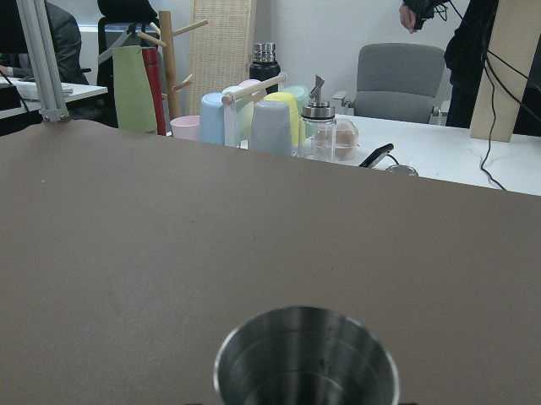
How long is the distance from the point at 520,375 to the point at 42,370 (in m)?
0.292

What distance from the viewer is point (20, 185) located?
48.3 centimetres

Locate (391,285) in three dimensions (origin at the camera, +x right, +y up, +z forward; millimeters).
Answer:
(97, -65, 316)

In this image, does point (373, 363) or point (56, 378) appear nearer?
point (373, 363)

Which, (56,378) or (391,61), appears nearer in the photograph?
(56,378)

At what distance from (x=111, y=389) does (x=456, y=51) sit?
4.378 feet

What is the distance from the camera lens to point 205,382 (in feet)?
0.765

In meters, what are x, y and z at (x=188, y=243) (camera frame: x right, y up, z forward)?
(-0.077, -0.036, 0.369)

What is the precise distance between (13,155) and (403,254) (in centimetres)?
55.5

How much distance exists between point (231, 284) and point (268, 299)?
3.4 cm

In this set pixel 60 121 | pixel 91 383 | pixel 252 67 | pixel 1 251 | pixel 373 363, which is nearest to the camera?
pixel 373 363

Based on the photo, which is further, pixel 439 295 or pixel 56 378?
pixel 439 295

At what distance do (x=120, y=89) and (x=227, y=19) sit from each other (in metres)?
1.729

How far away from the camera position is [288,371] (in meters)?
0.203

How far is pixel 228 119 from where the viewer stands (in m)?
0.641

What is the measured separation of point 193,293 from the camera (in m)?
0.305

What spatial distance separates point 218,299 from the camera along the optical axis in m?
0.298

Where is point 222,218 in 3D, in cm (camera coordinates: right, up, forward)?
(-5.0, -1.5, 41.1)

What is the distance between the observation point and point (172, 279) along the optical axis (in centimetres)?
32.0

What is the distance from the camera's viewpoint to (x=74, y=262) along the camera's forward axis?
1.112 feet

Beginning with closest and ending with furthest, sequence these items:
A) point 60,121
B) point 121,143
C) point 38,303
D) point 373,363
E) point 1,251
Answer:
1. point 373,363
2. point 38,303
3. point 1,251
4. point 121,143
5. point 60,121

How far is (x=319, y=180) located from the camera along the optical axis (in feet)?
1.652

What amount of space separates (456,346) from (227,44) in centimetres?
227.9
